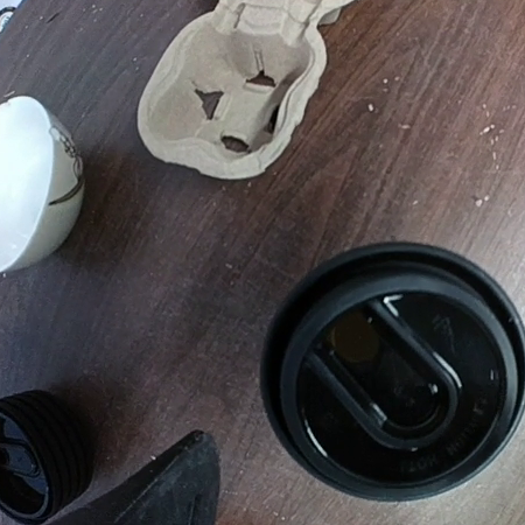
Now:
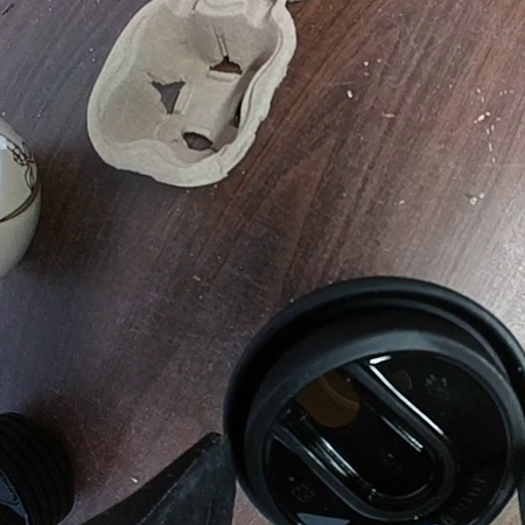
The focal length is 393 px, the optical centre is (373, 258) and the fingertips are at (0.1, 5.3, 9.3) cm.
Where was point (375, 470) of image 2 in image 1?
[390, 401]
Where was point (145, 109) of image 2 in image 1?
[188, 113]
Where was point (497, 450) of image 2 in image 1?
[493, 386]
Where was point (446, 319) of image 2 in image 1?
[451, 278]
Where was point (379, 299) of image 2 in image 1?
[395, 261]
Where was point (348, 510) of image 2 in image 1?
[367, 437]
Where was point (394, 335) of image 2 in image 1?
[407, 278]
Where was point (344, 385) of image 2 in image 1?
[366, 326]
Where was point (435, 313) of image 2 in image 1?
[442, 274]
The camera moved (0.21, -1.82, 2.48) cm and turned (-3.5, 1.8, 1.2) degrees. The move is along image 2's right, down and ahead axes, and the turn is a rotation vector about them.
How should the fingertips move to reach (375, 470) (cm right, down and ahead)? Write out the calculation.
Same point in image 1: (390, 401)
Lens distortion: too large to triangulate
Estimated depth ≈ 9.0 cm
Right of the camera ≈ 0.0 cm
Down from the camera ≈ 5.4 cm
From the fingertips = (right, down, depth) − fingertips = (0.0, 5.4, 9.0) − (0.1, 5.3, 9.3) = (-0.1, 0.1, -0.3) cm
Between the fingers? yes
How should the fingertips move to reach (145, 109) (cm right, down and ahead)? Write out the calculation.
Same point in image 1: (188, 113)
Lens distortion: too large to triangulate
Estimated depth ≈ 18.2 cm
Right of the camera ≈ -12.7 cm
Down from the camera ≈ -8.3 cm
From the fingertips = (right, down, depth) − fingertips = (-12.7, -8.3, 18.2) − (0.1, 5.3, 9.3) = (-12.8, -13.6, 8.9) cm
Between the fingers? no
